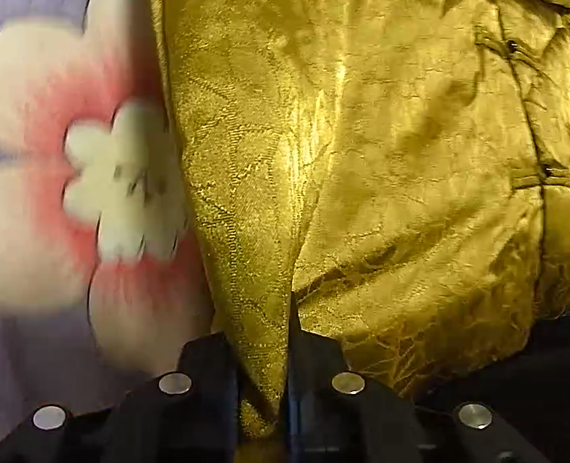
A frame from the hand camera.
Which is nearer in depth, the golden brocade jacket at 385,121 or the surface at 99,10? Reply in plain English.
The surface at 99,10, it seems.
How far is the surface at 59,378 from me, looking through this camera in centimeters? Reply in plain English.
It's 13.9 centimeters away.
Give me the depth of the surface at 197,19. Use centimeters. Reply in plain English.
It's roughly 10.6 centimeters from the lens.
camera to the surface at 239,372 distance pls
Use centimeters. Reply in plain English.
9.1 centimeters, roughly.
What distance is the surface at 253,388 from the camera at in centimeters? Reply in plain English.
9.0 centimeters.
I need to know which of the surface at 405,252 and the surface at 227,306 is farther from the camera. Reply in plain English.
The surface at 405,252 lies farther out.
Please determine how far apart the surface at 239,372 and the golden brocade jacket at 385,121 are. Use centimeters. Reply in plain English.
They're about 13.0 centimeters apart.
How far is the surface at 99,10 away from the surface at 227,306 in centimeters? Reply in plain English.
Approximately 12.3 centimeters.
